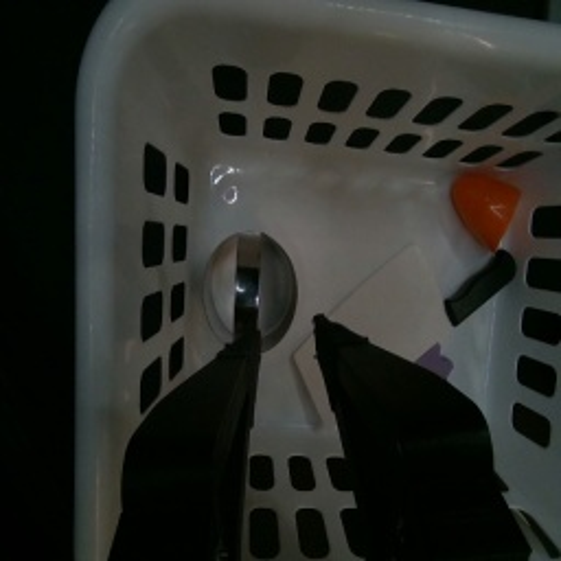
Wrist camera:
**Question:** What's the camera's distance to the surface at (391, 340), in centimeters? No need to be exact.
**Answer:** The surface at (391, 340) sits about 24 centimeters away.

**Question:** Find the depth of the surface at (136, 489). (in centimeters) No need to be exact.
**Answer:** Approximately 7 centimeters.

